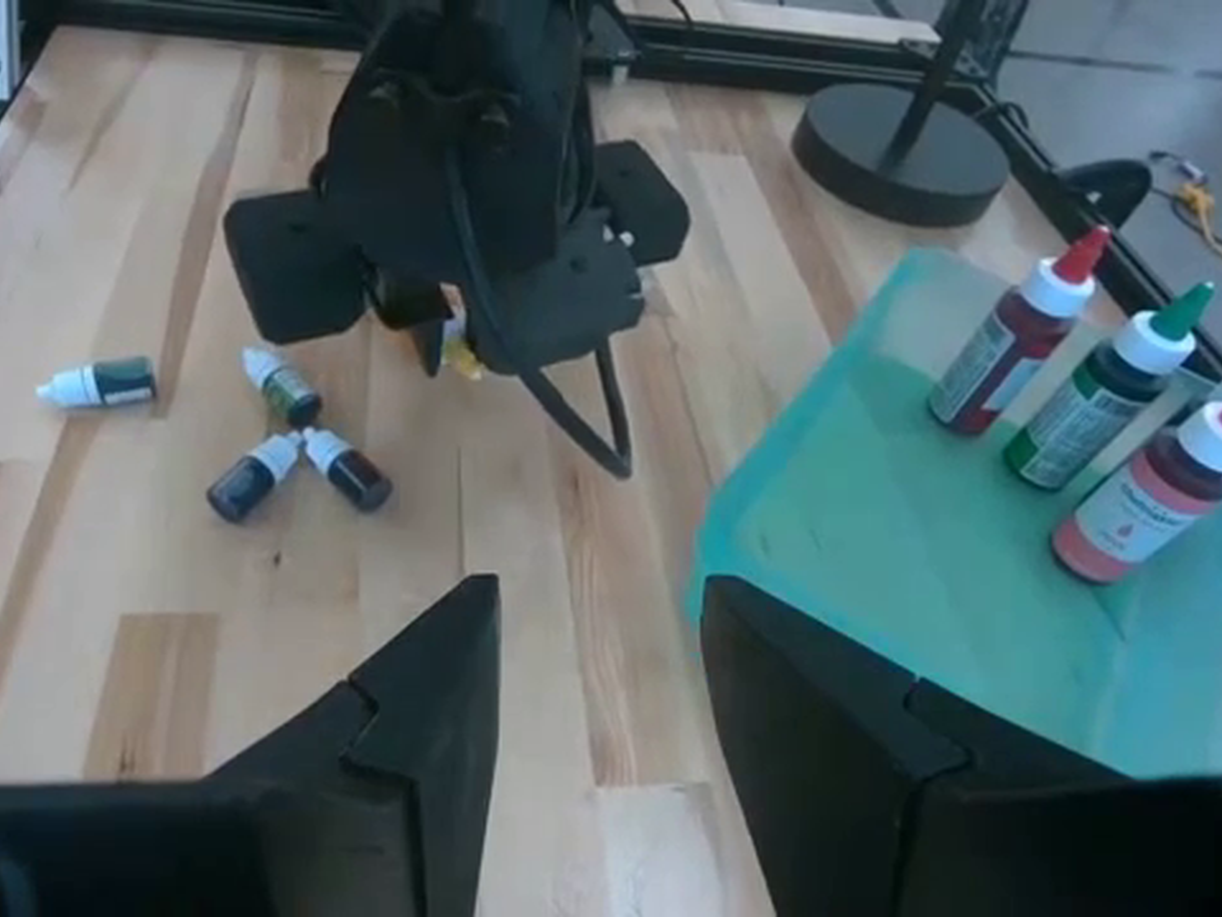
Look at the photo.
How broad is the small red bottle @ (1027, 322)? Close to 33 millimeters.
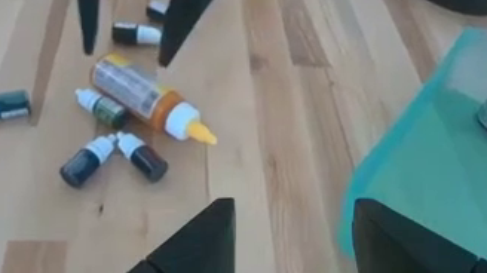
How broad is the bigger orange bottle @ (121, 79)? Close to 29 millimeters.
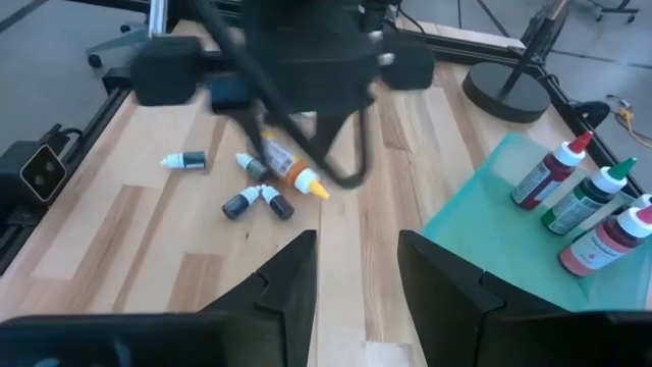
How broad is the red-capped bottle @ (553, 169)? Close to 34 millimeters.
